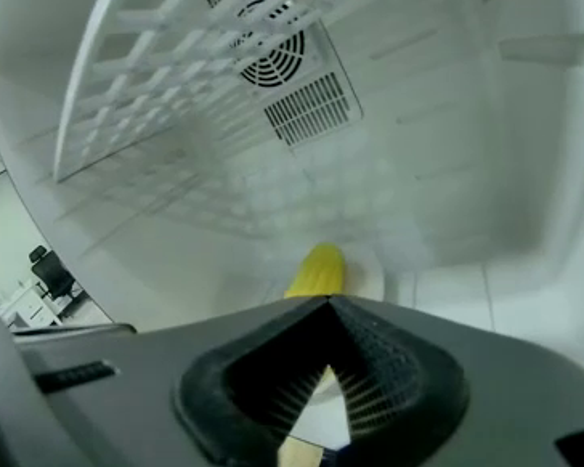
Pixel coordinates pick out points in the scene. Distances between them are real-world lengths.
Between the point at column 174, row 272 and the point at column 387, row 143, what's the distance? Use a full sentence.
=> The point at column 174, row 272 and the point at column 387, row 143 are 27.7 centimeters apart.
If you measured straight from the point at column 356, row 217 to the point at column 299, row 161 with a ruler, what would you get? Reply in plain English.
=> Straight-line distance, the point at column 356, row 217 to the point at column 299, row 161: 9.3 centimeters.
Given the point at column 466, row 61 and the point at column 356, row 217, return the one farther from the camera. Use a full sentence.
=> For the point at column 466, row 61 versus the point at column 356, row 217, the deeper object is the point at column 356, row 217.
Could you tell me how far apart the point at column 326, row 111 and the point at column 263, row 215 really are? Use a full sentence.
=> Measured point to point, the point at column 326, row 111 and the point at column 263, row 215 are 17.7 centimeters apart.
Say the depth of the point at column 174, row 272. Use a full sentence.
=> Judging by eye, the point at column 174, row 272 is 28.8 centimeters from the camera.
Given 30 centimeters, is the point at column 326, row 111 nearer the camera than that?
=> Yep.
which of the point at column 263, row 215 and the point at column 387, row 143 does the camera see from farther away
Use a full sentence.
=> Comparing the point at column 387, row 143 and the point at column 263, row 215, the more distant object is the point at column 263, row 215.
